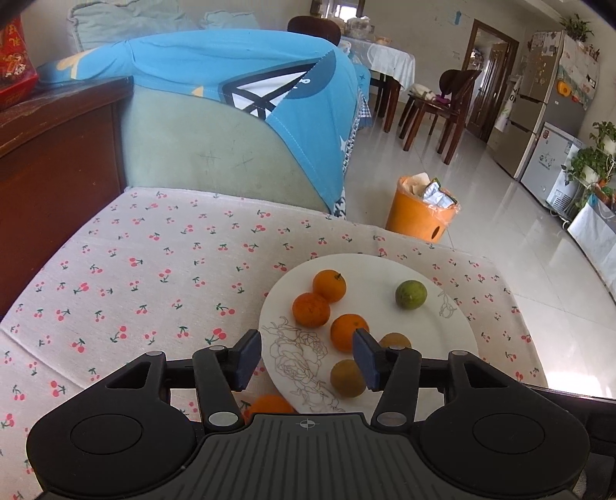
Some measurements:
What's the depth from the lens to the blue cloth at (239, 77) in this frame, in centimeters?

27 cm

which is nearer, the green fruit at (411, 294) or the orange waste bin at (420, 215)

the green fruit

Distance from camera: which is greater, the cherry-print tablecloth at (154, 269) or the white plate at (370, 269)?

the white plate

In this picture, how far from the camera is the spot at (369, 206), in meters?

1.14 m

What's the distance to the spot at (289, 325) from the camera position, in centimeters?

24 cm

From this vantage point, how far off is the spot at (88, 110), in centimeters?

22 cm

